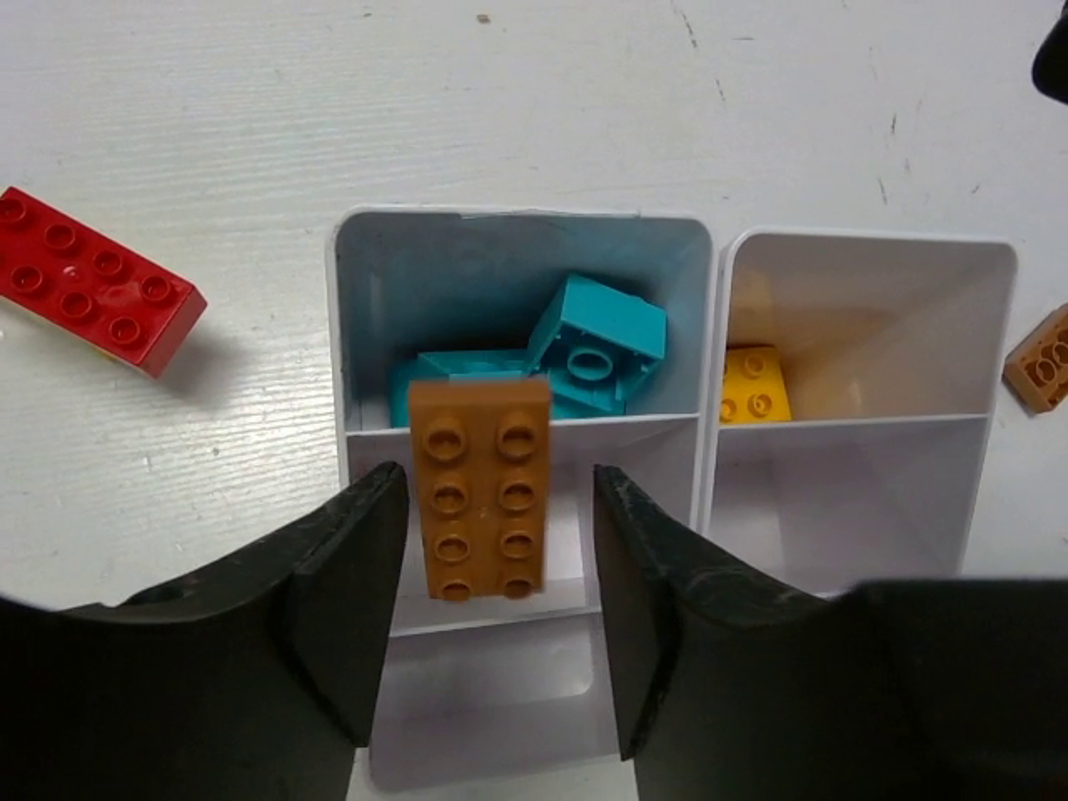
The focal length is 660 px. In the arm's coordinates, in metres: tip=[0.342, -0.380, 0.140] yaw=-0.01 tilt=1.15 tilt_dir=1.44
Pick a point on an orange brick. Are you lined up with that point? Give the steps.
Orange brick: at (479, 433)
Spot straight below the gripper: (497, 480)
Gap right in the image ≈ -0.009 m
Gap up in the image ≈ 0.006 m
Image right, in the arm's axes = (cos(yaw), sin(yaw)) = (cos(-0.01), sin(-0.01)) = (1.000, -0.010)
Image up, in the arm's axes = (-sin(yaw), cos(yaw)) = (0.010, 1.000)
Move = gap right × image right + gap up × image up = -0.009 × (1.000, -0.010) + 0.006 × (0.010, 1.000) = (-0.009, 0.006) m
New position = tip + move = (0.342, -0.380) + (-0.009, 0.006) = (0.333, -0.374) m
Length of the move = √((-0.009)² + 0.006²) = 0.011 m
Lined up (within 0.02 m)? 0.011 < 0.02, so yes
